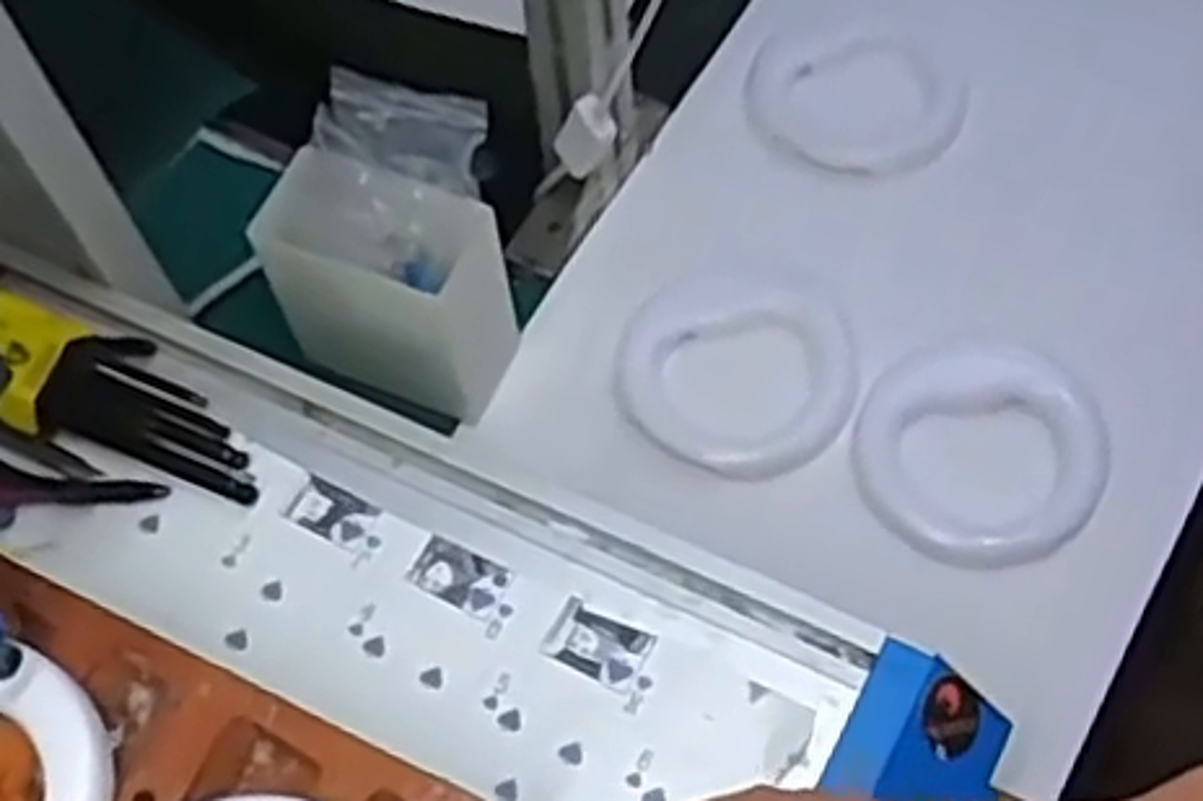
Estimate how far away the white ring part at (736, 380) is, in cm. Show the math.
Endpoints: (613, 380), (858, 380)
Physical span ≈ 13.8 cm
Span in pixels = 858 - 613 = 245 px
Focal length ≈ 1470 px
Distance = focal length × physical span / span in pixels = 1470 × 13.8 / 245 = 82.8 cm
